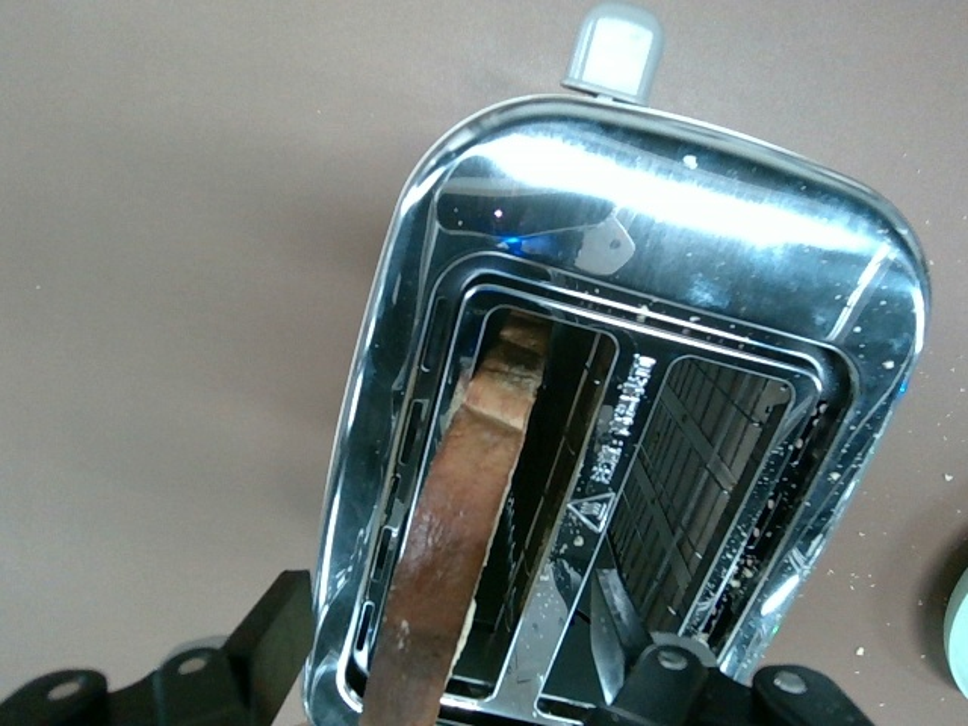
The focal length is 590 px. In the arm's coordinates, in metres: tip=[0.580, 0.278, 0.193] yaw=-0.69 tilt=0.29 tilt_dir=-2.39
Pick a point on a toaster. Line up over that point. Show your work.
Toaster: pixel (728, 294)
Spot straight below the gripper: (452, 591)
Error right in the picture ≈ 0.072 m
Error up in the picture ≈ 0.080 m
Picture right, in the arm's axes = (cos(yaw), sin(yaw)) = (cos(-0.69), sin(-0.69)) = (0.771, -0.637)
Picture up, in the arm's axes = (-sin(yaw), cos(yaw)) = (0.637, 0.771)
Move = error right × picture right + error up × picture up = 0.072 × (0.771, -0.637) + 0.080 × (0.637, 0.771) = (0.106, 0.016) m
New position = tip + move = (0.580, 0.278) + (0.106, 0.016) = (0.686, 0.294) m
Length of the move = √(0.106² + 0.016²) = 0.107 m
Lined up before moving (within 0.02 m)? 0.107 ≥ 0.02, so no
